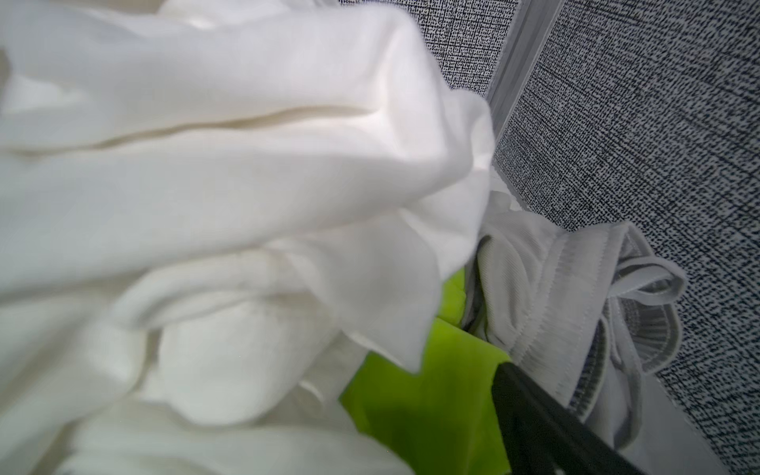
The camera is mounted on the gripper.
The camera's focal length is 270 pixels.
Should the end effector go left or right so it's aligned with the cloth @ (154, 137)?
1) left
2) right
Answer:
1)
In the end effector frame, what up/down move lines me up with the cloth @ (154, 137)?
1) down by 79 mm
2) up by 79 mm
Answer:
2)
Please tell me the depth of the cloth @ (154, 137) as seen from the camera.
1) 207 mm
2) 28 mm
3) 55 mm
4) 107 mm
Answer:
3)
